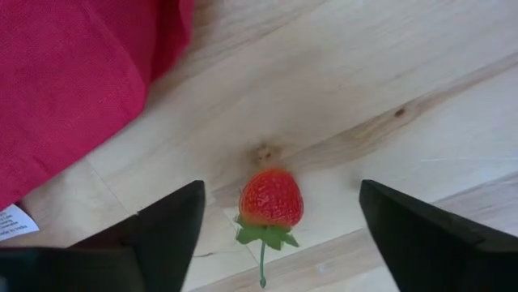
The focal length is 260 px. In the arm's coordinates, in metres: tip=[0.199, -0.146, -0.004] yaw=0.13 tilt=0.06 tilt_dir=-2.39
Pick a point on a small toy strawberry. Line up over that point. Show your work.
Small toy strawberry: at (270, 201)
Spot straight below the gripper: (285, 194)
Offset right in the picture: about -0.006 m
Offset up in the picture: about 0.002 m
Picture right, in the arm's axes = (cos(yaw), sin(yaw)) = (cos(0.13), sin(0.13)) = (0.992, 0.130)
Picture up, in the arm's axes = (-sin(yaw), cos(yaw)) = (-0.130, 0.992)
Move = offset right * picture right + offset up * picture up = -0.006 * (0.992, 0.130) + 0.002 * (-0.130, 0.992) = (-0.006, 0.001) m
Goal = tip + move = (0.199, -0.146) + (-0.006, 0.001) = (0.193, -0.145) m
Distance to move = sqrt((-0.006)^2 + 0.001^2) = 0.006 m
Lined up already (within 0.02 m)? 0.006 < 0.02, so yes
